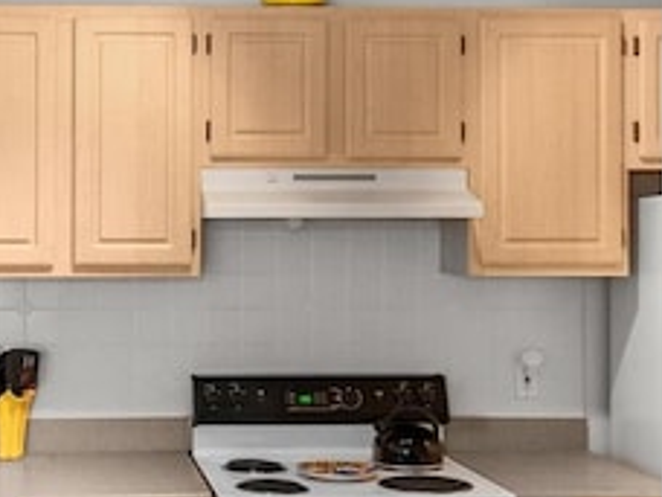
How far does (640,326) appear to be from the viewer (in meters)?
3.68

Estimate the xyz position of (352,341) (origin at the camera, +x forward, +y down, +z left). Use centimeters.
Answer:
(378, 27, -6)

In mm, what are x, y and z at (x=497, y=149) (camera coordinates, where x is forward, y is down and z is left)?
(3538, -264, -435)

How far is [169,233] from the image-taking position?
11.1 ft

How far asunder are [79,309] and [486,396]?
123cm

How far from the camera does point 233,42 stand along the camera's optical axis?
3.40 m

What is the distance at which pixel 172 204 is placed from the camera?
337 cm

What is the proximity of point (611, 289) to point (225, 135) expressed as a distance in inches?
50.1

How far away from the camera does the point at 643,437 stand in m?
3.65

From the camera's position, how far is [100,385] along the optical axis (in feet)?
11.9

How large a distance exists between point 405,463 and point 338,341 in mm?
454

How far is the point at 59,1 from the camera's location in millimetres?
3583

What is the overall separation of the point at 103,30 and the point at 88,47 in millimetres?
61

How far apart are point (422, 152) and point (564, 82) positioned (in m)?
0.43

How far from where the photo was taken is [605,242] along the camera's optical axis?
3.60 metres

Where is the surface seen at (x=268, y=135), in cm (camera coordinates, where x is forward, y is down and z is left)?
(342, -30, 17)

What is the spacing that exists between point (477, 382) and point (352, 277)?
0.48 metres

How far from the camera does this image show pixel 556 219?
11.7 ft
